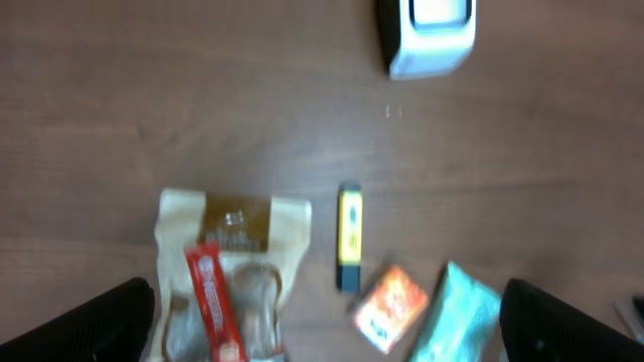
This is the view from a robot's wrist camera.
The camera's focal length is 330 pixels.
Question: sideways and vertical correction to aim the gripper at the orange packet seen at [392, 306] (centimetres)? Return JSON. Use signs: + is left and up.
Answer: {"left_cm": -7.5, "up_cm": -20.1}

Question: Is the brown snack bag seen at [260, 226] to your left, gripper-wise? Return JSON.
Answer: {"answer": true}

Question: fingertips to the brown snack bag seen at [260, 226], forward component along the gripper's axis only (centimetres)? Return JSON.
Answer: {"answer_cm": 21.6}

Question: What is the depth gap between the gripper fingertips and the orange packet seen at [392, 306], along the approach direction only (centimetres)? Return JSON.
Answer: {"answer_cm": 18.4}

